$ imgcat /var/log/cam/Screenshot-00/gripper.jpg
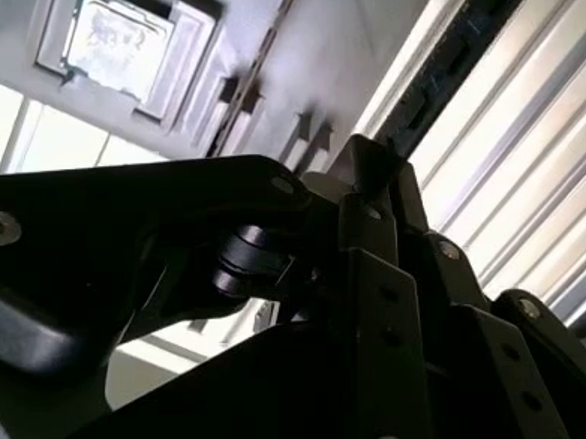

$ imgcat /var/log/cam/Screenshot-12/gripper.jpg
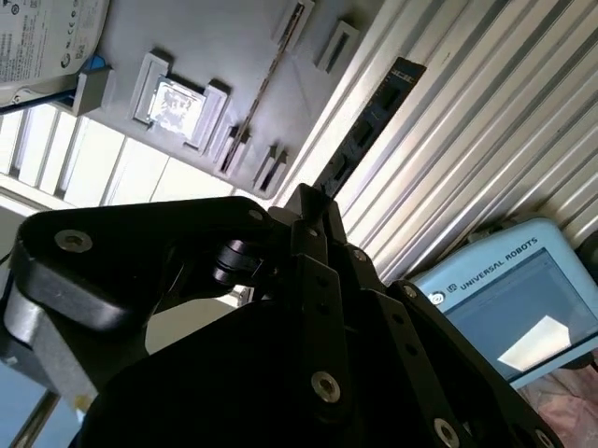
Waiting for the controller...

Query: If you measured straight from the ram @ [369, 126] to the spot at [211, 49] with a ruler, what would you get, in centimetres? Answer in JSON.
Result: {"value_cm": 19.1}
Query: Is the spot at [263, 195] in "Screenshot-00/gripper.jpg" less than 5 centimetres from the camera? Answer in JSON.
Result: {"value": false}
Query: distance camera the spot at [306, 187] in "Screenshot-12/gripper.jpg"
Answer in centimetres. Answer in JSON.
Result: {"value_cm": 15.3}
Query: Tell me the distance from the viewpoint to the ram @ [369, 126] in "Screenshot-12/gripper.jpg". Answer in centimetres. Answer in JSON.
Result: {"value_cm": 13.6}
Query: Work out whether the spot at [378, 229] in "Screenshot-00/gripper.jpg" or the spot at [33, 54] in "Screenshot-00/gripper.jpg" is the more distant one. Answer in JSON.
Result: {"value": "spot at [33, 54] in \"Screenshot-00/gripper.jpg\""}
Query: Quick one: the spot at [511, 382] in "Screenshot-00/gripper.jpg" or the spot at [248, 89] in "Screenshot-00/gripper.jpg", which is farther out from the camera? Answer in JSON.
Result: {"value": "spot at [248, 89] in \"Screenshot-00/gripper.jpg\""}
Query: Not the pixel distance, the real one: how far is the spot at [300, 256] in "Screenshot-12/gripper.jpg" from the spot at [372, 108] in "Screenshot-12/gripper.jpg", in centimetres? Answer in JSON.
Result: {"value_cm": 7.0}
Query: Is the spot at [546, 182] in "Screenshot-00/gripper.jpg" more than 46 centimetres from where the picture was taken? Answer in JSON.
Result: {"value": false}
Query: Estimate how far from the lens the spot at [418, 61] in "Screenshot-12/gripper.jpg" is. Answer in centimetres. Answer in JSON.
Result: {"value_cm": 28.6}
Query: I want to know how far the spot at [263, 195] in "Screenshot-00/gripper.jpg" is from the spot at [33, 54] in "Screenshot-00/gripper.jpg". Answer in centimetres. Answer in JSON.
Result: {"value_cm": 18.4}
